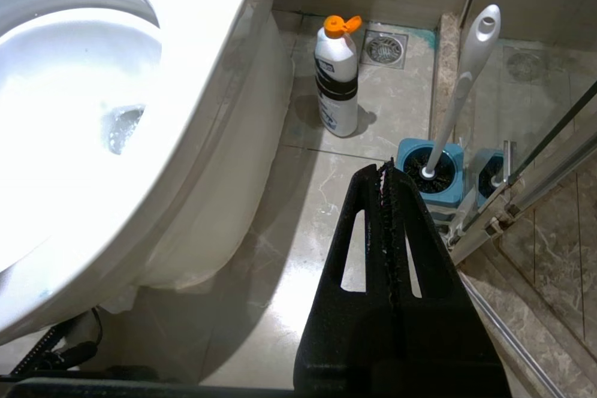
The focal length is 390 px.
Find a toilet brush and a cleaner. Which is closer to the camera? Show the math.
Toilet brush: at (466, 77), depth ~ 37.2 cm
Cleaner: at (335, 83), depth ~ 61.9 cm
Depths: 37.2 < 61.9
Closer: toilet brush
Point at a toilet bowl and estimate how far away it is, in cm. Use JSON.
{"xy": [47, 148], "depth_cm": 49.0}
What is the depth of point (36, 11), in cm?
45.5
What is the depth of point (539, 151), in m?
0.325
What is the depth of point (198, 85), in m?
0.349
